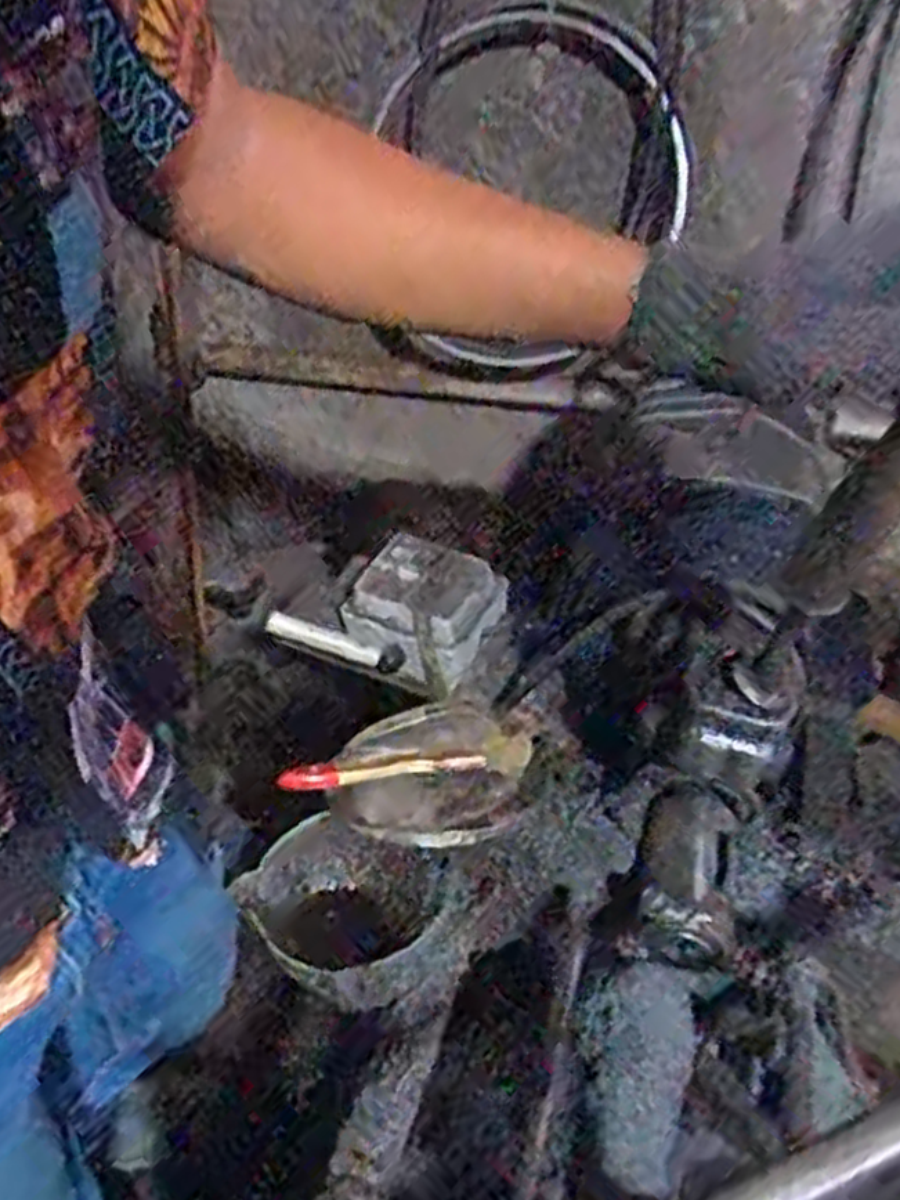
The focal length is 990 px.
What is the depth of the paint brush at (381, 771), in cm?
68.9
